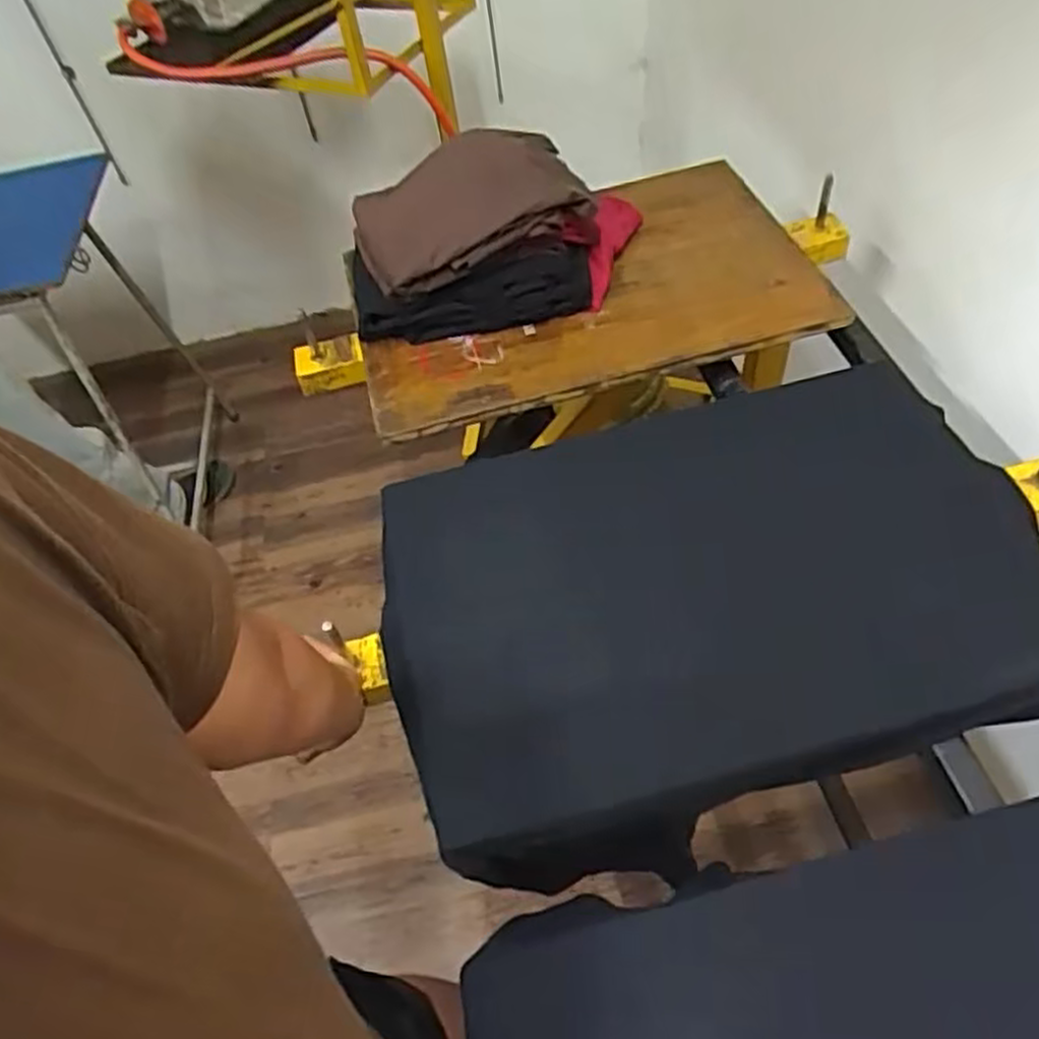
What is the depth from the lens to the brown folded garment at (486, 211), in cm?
100.8
